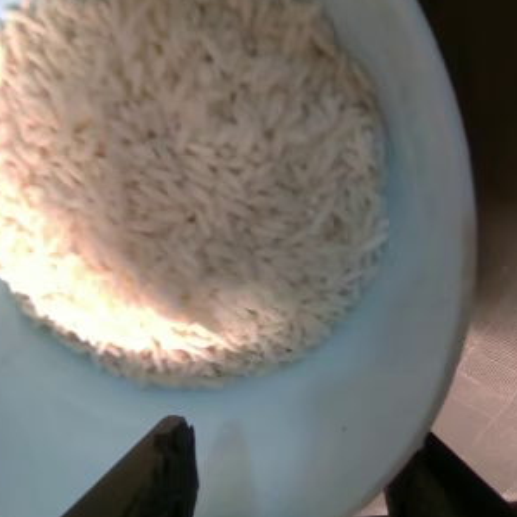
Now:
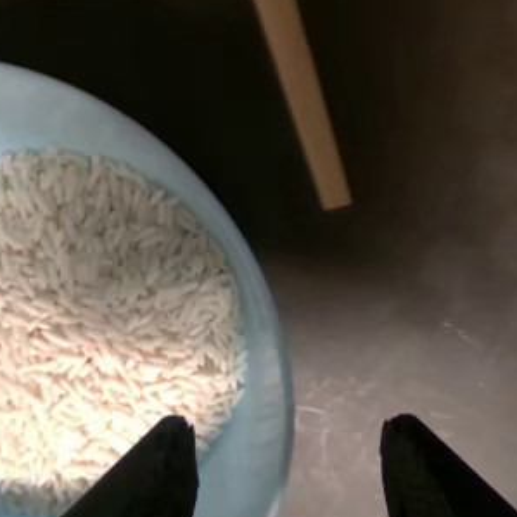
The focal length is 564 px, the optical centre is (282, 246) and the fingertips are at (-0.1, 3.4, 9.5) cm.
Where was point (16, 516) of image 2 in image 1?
[114, 377]
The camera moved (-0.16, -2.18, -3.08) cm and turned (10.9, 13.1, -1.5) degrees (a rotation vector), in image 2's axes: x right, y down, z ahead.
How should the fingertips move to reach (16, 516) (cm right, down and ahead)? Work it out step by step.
Match in image 1: (114, 377)
Lens distortion: small
With the camera's turn undone = (114, 377) rotated by (-10.9, -13.1, 1.5) degrees = (-64, 512)
Parallax in x = -64 − 16 = -80 px
Pixels from centre = -64 − 282 = -346 px
Depth = (focal length × move right − pixels from centre × move ahead) ÷ parallax = (564 × (-0.16) − (-346) × (-3.08)) ÷ (-80) = (-90.24 − 1065.68) ÷ (-80) = -1155.92 ÷ (-80) = 14.4 cm
Right of the camera = (x − centre x) × depth ÷ focal length = (16 − 282) × 14.4 ÷ 564 = -6.8 cm
Down from the camera = (y − centre y) × depth ÷ focal length = (516 − 246) × 14.4 ÷ 564 = 6.9 cm
Offset = (right, down, depth) − fingertips = (-6.8, 6.9, 14.4) − (-0.1, 3.4, 9.5) = (-6.7, 3.5, 4.9) cm
If I closed now, would that point be between the fingertips? no
